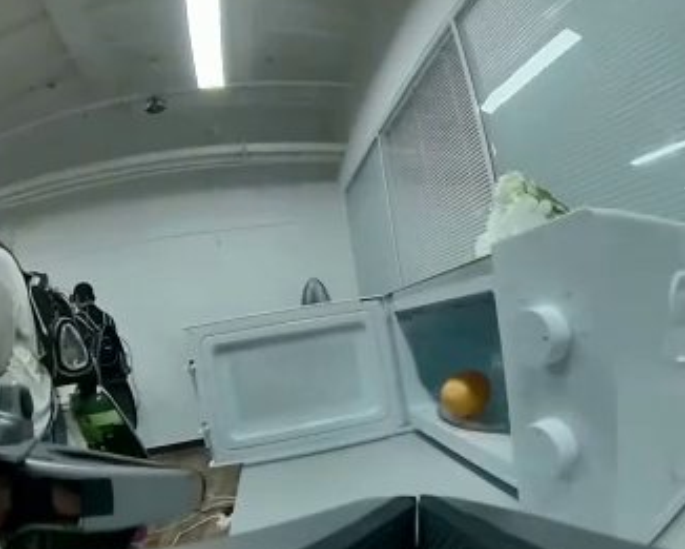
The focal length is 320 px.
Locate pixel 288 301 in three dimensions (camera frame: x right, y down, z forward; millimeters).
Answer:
(-535, 263, 3209)

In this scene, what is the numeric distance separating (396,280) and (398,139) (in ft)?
3.199

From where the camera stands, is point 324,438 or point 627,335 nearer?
point 627,335

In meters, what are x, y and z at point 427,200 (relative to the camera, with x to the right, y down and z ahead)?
(0.468, -0.428, 1.772)

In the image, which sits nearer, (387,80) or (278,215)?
(387,80)

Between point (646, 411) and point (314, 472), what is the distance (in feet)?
1.449

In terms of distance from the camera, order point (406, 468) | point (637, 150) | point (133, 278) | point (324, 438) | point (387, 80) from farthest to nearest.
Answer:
point (133, 278) > point (387, 80) > point (637, 150) > point (324, 438) > point (406, 468)

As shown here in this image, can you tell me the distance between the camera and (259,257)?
3.275 m

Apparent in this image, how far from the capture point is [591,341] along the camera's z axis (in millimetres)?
136

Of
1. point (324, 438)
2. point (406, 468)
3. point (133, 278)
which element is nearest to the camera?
point (406, 468)

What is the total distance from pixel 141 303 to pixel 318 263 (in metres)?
1.789

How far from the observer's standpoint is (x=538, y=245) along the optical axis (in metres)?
0.175

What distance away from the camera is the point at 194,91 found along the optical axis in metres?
2.607

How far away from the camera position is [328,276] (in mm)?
3307

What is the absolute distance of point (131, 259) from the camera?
10.119ft

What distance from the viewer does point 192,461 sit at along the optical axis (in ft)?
7.905

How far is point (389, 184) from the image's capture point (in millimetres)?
2288

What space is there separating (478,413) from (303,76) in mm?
3515

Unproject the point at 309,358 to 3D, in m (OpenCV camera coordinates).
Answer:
(-0.058, 0.141, 0.535)

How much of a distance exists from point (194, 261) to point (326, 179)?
1.609 m

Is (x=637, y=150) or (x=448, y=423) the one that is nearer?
(x=448, y=423)

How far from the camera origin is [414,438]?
48.0 cm

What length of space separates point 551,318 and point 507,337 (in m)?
0.059
